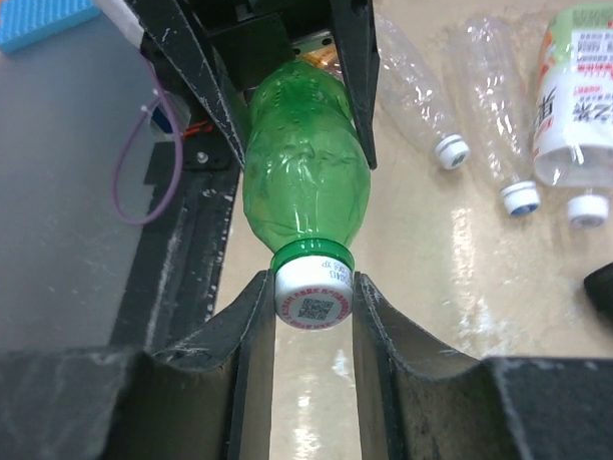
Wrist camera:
In camera coordinates, the point at 453,344 has a depth of 35 centimeters.
The point at 111,101 is at a depth of 59 centimeters.
Between the point at 122,73 and the point at 529,258, the lens is nearest to the point at 529,258.
The point at 476,159 is more remote from the camera than the point at 35,440 by 38 centimeters.
The point at 599,108 lies at a distance from the point at 111,101 of about 61 centimeters.
The distance between the lens and the point at 599,108 is 33 centimeters.
